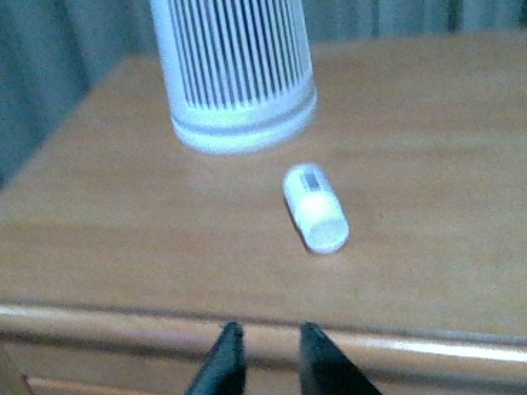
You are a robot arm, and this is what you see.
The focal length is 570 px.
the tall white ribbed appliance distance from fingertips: 38 centimetres
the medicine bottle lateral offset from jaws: 5 centimetres right
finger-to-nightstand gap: 34 centimetres
